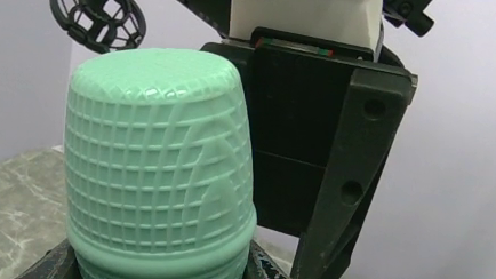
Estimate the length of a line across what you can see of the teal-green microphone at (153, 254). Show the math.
Real size ≈ 3.6 cm
Endpoints: (76, 258), (247, 251)
Size in pixels = √((247 - 76)² + (258 - 251)²) = 171 px
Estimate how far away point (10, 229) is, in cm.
61.3
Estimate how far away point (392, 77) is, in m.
0.18
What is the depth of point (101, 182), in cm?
9.4
